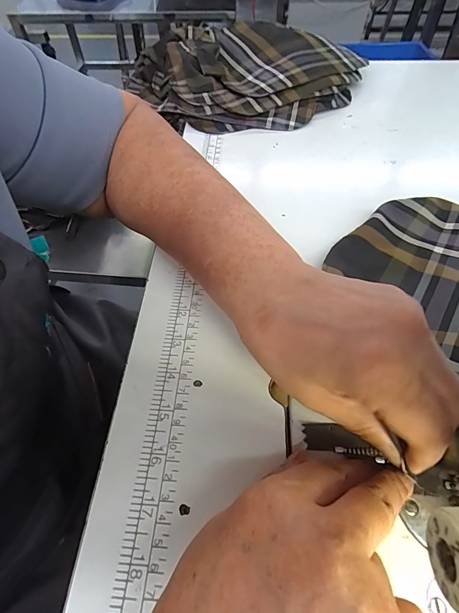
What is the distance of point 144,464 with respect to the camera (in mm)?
200

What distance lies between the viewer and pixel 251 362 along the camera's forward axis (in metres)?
0.24

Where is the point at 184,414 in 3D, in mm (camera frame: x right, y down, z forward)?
(-28, 66, 216)

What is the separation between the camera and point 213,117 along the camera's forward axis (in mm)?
413

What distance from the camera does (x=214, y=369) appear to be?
23.4 cm

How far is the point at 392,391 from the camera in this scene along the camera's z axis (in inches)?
5.63

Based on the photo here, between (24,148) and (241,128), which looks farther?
(241,128)

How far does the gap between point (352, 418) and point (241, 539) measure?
8.7 centimetres

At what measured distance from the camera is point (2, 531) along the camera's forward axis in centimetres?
26.0

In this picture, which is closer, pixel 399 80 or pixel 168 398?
pixel 168 398

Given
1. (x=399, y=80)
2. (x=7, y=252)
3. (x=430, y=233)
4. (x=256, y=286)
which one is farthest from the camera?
(x=399, y=80)

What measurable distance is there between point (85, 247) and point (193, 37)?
1.357 feet

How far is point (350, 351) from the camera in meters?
0.15

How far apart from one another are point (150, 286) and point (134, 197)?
69 millimetres

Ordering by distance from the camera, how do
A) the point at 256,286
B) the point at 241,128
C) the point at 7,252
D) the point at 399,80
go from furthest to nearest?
the point at 399,80
the point at 241,128
the point at 7,252
the point at 256,286

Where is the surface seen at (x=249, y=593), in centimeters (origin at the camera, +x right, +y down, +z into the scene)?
(0.7, 9.4, 11.7)

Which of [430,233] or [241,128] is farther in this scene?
[241,128]

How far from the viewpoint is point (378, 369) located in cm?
14.4

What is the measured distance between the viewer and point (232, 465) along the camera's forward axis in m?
0.20

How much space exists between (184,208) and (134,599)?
210 mm

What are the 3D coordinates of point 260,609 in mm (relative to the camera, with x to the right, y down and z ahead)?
(10, 96, 113)

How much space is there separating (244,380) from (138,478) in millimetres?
84

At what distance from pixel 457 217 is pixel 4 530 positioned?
435 mm
